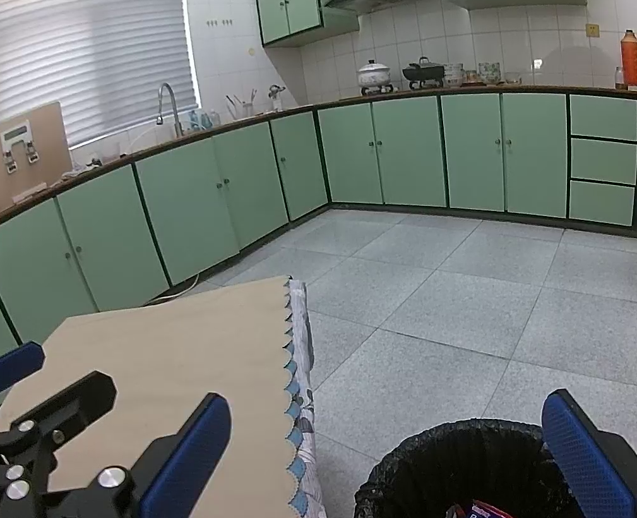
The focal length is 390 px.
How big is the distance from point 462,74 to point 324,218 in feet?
4.49

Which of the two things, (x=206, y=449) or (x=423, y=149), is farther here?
(x=423, y=149)

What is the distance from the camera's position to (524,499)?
491 millimetres

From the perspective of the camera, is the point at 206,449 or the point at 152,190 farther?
the point at 152,190

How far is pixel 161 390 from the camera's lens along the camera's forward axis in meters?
0.47

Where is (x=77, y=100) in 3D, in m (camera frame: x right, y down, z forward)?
(-1.523, -0.971, 1.915)

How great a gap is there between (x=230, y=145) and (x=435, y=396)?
1.80m

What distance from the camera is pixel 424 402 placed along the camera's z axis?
3.325ft

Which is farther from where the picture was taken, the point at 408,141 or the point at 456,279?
the point at 408,141

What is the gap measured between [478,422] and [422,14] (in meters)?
2.82

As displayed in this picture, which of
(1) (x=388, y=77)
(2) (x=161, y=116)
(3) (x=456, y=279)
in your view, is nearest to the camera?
(3) (x=456, y=279)

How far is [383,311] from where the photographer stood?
1.50 meters

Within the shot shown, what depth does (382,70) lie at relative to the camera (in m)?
2.49

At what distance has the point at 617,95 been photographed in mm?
1381

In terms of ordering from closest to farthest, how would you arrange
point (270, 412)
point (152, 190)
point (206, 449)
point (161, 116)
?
1. point (206, 449)
2. point (270, 412)
3. point (152, 190)
4. point (161, 116)

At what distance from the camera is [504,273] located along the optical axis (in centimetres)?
156.8

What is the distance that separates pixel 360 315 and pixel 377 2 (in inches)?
90.63

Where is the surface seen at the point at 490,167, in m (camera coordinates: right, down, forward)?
(0.968, -0.543, 2.028)

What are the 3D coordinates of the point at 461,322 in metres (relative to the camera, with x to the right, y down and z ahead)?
(0.509, 0.227, 1.315)

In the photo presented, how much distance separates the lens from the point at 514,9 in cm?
196.2

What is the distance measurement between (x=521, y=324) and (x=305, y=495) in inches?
46.28

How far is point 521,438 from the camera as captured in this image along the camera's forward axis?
49.9cm

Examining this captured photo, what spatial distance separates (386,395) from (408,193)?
5.500 ft
